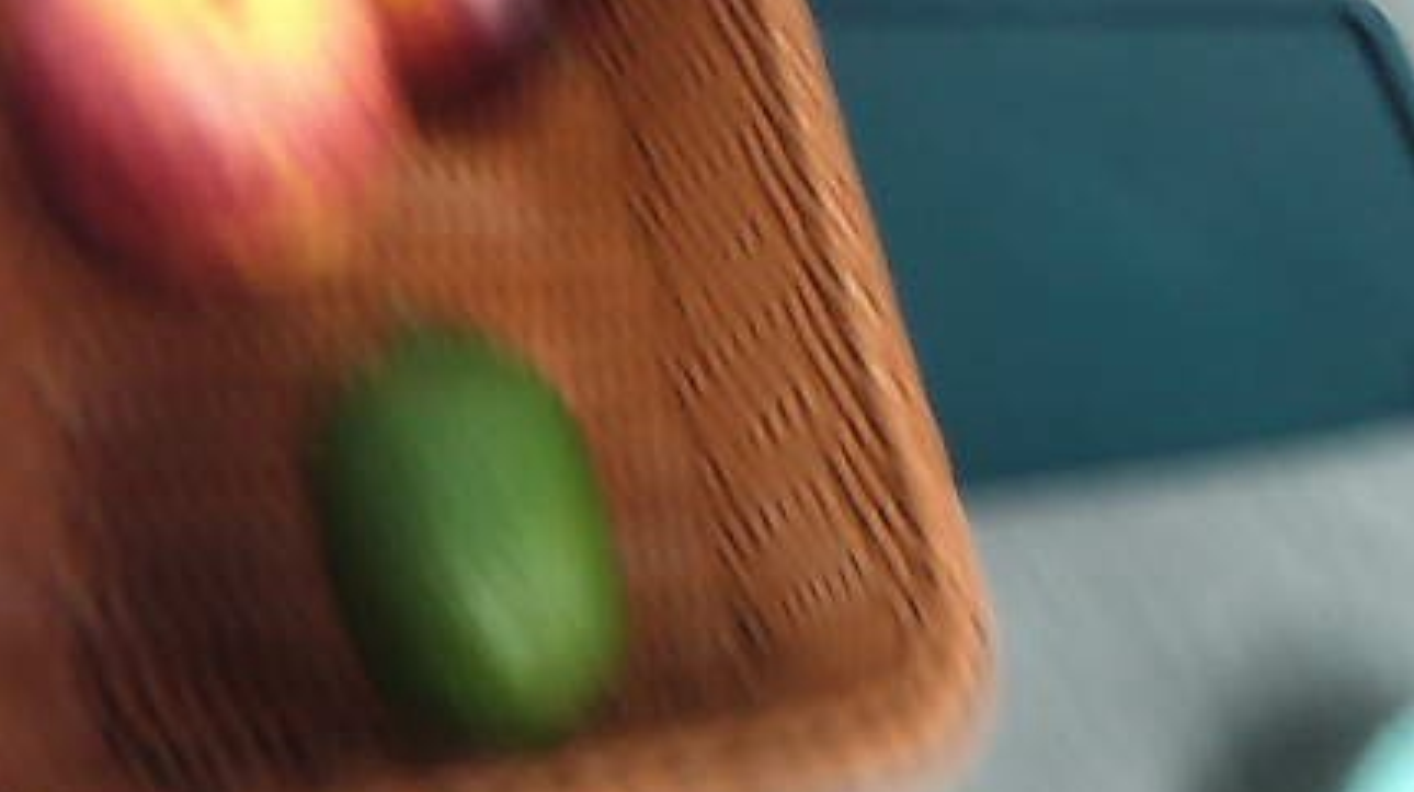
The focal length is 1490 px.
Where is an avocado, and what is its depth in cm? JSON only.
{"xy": [468, 534], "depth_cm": 27.0}
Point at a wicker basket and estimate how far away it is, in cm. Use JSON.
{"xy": [823, 442], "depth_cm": 32.1}
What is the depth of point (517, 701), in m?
0.273
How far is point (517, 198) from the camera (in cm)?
35.7
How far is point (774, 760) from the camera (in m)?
0.275
